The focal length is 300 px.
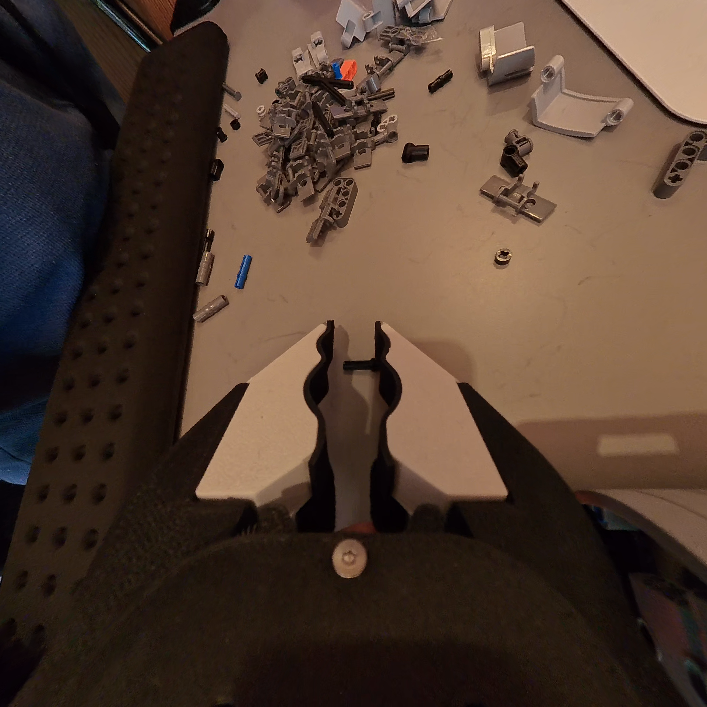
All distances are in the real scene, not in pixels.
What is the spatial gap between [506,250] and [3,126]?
0.282 metres

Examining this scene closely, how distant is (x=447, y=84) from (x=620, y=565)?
26.6 cm

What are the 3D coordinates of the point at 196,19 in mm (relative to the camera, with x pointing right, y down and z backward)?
(-177, -376, -334)

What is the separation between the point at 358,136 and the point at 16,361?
0.278 metres

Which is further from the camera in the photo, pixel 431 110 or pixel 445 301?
pixel 431 110

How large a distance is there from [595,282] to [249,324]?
0.187m

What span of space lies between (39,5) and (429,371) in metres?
0.371

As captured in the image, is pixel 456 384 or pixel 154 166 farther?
pixel 154 166

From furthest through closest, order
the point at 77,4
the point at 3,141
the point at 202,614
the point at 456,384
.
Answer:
the point at 77,4, the point at 3,141, the point at 456,384, the point at 202,614

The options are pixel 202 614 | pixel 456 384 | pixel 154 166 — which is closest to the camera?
pixel 202 614

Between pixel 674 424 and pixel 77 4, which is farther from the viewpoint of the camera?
pixel 77 4

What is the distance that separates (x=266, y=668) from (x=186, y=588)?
17mm

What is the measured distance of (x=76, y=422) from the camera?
181 millimetres

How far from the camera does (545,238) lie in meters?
0.150

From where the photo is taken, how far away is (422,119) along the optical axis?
195 millimetres

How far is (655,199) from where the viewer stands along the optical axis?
5.48 inches

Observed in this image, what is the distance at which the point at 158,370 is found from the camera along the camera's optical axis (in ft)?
0.592

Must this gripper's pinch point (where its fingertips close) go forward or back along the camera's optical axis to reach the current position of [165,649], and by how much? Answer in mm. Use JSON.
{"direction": "back", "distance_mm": 112}

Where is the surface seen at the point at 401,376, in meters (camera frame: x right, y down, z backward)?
(0.016, 0.008, -0.097)

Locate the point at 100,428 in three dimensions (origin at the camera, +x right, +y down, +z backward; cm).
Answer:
(-14.8, 4.4, -17.3)

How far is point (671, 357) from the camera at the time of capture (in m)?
0.121

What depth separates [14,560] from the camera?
0.542 ft

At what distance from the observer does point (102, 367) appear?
0.187 m

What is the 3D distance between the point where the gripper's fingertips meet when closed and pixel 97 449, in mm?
163

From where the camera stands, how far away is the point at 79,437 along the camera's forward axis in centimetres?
17.6

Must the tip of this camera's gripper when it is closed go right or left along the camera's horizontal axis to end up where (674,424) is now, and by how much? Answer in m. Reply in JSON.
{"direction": "right", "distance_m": 0.123}

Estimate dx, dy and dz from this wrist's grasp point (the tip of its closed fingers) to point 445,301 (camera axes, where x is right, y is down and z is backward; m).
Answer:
(0.048, -0.012, -0.004)
